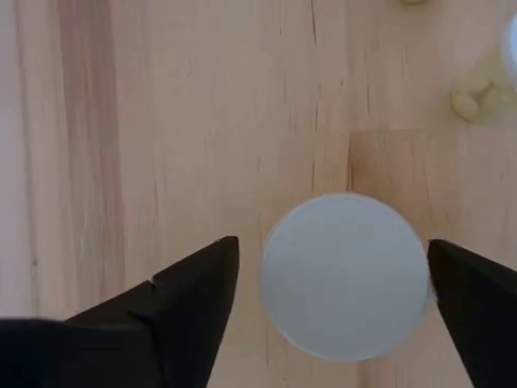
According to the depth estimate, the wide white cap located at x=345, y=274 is 9.1 cm from the camera.
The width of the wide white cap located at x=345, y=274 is 4.4 cm.
